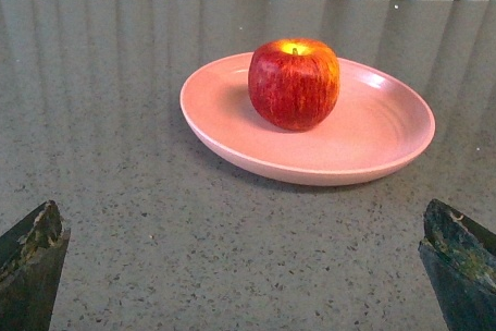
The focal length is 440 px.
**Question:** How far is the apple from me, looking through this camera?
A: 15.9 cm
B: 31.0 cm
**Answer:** B: 31.0 cm

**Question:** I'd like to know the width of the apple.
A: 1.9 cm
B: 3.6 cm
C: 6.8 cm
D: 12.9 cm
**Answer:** C: 6.8 cm

